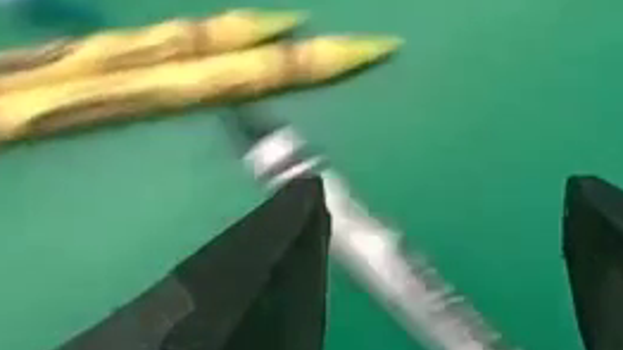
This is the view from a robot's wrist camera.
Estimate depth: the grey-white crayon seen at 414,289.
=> about 6.1 in
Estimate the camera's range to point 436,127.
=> about 6.6 in
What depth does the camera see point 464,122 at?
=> about 6.6 in
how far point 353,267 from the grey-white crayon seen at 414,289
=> about 0.5 in
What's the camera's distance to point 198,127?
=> about 6.3 in
